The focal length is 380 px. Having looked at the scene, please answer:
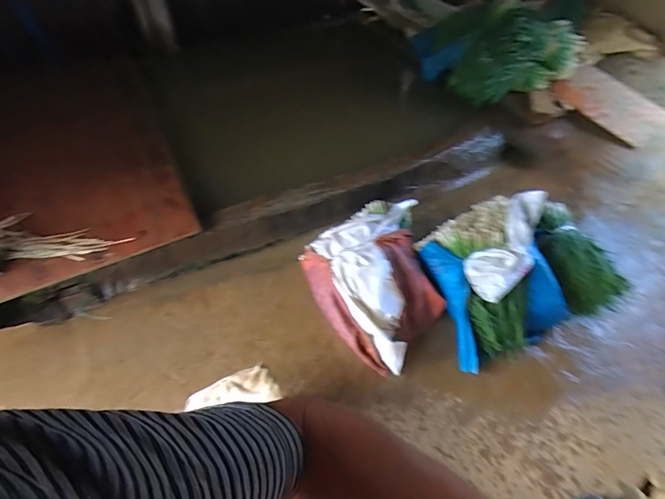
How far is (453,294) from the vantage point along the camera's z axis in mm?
1494

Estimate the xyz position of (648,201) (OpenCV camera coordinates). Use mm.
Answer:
(1649, -248, 1977)

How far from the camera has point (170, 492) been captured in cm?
19.4

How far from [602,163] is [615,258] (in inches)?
24.62

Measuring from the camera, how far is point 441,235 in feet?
5.13

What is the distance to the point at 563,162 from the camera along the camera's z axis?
214.8 centimetres

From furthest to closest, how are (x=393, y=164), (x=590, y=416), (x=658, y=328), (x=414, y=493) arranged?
(x=393, y=164)
(x=658, y=328)
(x=590, y=416)
(x=414, y=493)

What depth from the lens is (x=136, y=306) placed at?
1649 millimetres

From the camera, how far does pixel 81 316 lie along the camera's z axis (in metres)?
1.61

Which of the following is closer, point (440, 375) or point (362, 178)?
point (440, 375)

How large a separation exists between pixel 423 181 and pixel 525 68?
0.87 metres

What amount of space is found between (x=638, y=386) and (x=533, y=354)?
1.240 ft

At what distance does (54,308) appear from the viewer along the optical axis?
214.7 cm

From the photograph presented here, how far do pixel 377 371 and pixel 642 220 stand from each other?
1.61 meters

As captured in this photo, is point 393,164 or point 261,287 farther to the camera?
point 393,164

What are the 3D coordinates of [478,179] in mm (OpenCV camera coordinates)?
(838, -404, 2180)

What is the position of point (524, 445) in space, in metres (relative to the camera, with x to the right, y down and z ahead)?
(0.674, 0.688, 1.333)

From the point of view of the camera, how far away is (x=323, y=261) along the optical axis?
1.51 meters

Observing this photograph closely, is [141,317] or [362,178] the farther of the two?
[362,178]

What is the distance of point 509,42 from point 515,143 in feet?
1.80

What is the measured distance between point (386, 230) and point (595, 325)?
1.00 metres

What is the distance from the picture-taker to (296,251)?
1.82m

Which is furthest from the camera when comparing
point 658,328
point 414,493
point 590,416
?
point 658,328
